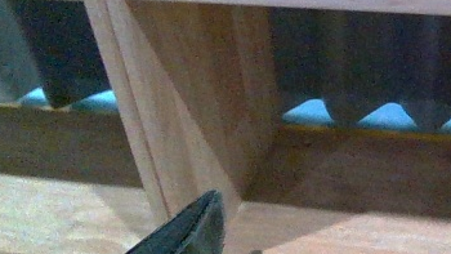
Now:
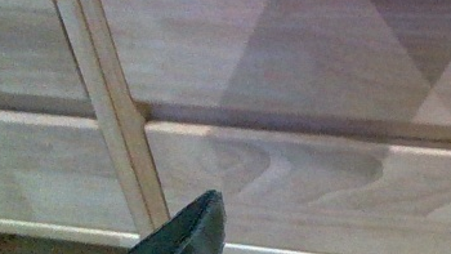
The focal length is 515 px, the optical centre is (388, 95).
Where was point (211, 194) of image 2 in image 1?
on the gripper
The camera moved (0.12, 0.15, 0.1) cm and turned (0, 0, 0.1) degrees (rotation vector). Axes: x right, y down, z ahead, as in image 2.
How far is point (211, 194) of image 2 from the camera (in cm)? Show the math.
Same point in image 1: it moves with the camera, so can't triangulate
Depth ≈ 9.8 cm
